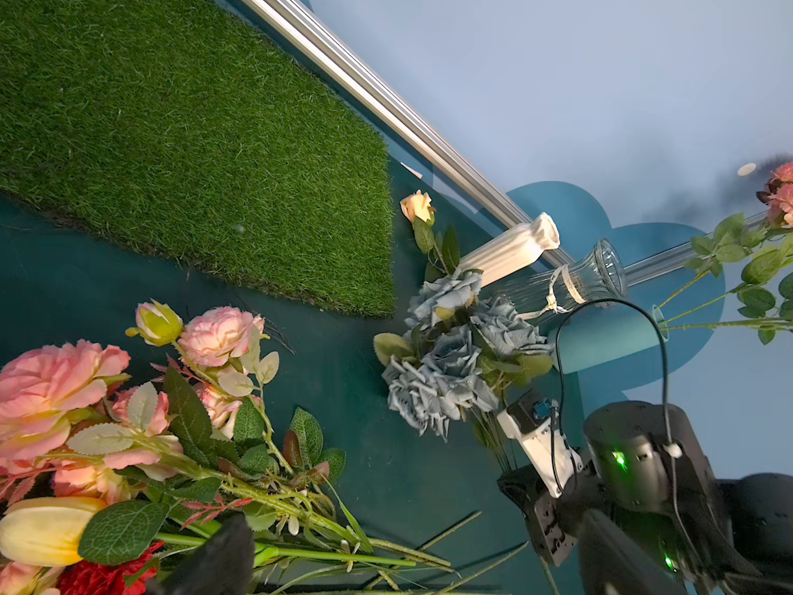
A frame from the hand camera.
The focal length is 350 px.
Where is the red flower relative to my fingertips, in my own frame?
[A] left: 7.2 inches, up: 4.9 inches, forward: 2.0 inches [B] left: 7.2 inches, down: 4.9 inches, forward: 2.0 inches [C] right: 7.2 inches, down: 4.9 inches, forward: 2.0 inches [D] right: 7.2 inches, up: 4.9 inches, forward: 2.0 inches
[B] left: 7.2 inches, down: 4.9 inches, forward: 2.0 inches
